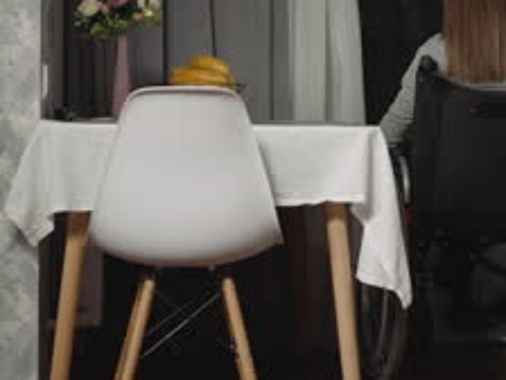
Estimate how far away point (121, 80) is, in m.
2.789
